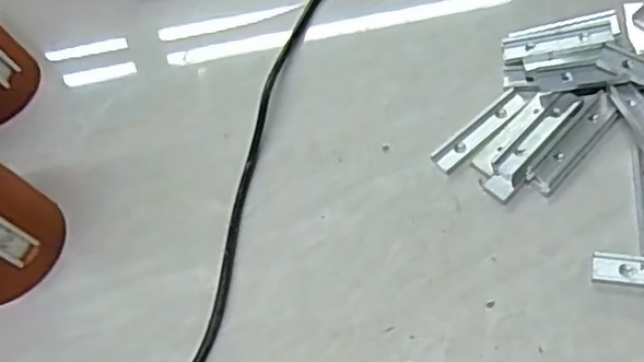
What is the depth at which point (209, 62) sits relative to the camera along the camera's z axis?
0.539 meters

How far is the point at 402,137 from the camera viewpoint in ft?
1.557

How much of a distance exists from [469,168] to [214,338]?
0.189m

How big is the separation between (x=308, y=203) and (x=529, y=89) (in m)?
0.173

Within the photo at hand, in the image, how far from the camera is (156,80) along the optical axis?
1.778ft

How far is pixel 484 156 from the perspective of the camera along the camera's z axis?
0.445m

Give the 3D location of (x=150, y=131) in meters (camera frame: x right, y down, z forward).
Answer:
(-0.117, -0.037, 0.524)

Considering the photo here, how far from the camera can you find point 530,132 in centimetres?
44.1

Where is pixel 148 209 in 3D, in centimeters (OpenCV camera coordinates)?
(-11.1, 1.7, 49.5)

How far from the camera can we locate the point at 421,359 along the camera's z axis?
1.314ft

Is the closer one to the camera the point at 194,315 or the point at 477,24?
the point at 194,315

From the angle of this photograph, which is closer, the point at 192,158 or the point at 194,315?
the point at 194,315

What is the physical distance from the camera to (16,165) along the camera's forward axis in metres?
0.546

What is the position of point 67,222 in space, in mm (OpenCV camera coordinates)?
(-164, 26, 508)

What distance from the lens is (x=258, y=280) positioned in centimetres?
45.1

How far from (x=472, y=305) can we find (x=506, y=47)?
190mm

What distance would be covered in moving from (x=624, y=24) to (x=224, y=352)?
0.350m

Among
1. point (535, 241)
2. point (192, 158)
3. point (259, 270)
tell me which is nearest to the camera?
point (535, 241)

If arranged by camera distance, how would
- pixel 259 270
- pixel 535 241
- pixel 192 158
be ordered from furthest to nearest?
pixel 192 158
pixel 259 270
pixel 535 241

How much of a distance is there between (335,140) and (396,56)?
0.082 m

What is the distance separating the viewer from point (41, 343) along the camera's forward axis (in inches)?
18.20

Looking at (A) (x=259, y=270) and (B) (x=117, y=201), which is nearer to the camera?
(A) (x=259, y=270)

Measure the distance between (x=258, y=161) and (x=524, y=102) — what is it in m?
0.190
